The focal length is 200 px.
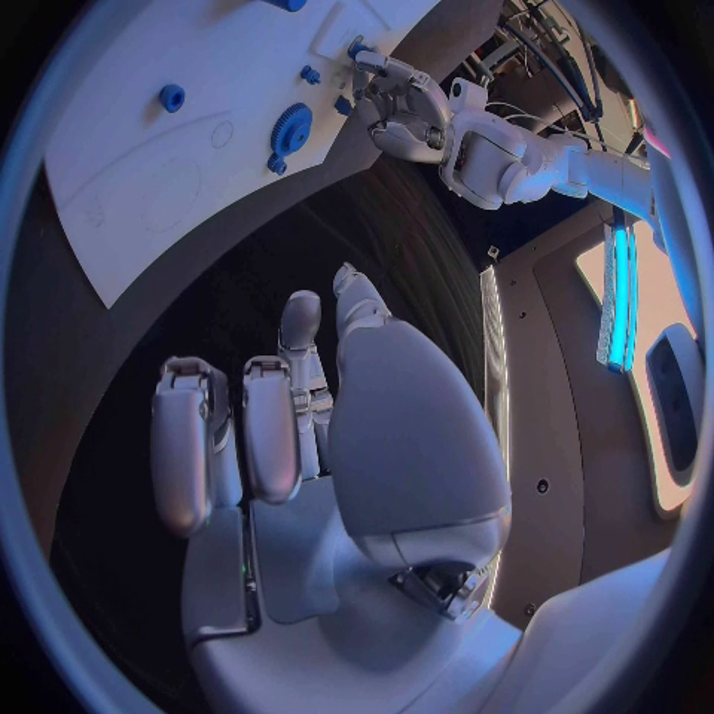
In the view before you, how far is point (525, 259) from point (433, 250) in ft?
6.23

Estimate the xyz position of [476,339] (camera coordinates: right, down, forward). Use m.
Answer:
(1.110, -0.115, 1.578)

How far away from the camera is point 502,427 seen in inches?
46.69

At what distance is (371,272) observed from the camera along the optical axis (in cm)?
82.6

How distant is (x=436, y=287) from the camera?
126.2 cm

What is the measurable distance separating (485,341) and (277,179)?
2.08 metres

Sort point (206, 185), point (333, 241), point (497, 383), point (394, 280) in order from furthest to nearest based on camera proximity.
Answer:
point (497, 383)
point (394, 280)
point (333, 241)
point (206, 185)

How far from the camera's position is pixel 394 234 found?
109.5cm

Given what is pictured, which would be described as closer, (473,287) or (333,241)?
(333,241)

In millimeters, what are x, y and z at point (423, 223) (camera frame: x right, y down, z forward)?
(607, -899, 1503)

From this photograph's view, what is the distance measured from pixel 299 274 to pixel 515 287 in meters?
2.61

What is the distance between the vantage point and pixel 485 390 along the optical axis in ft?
4.71

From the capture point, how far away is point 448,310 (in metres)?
1.28

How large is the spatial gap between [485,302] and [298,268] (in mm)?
2368

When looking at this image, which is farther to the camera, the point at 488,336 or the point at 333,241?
the point at 488,336

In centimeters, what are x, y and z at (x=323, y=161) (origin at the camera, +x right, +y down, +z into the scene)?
(-5.8, -32.3, 33.9)

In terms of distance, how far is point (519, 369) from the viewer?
1377 millimetres

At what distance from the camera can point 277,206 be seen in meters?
0.34

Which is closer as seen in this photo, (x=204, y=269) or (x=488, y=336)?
(x=204, y=269)

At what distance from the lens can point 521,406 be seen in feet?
3.93

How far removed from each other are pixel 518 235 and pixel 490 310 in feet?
4.48

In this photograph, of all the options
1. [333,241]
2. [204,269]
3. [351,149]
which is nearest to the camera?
[204,269]

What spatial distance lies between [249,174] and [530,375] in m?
1.96
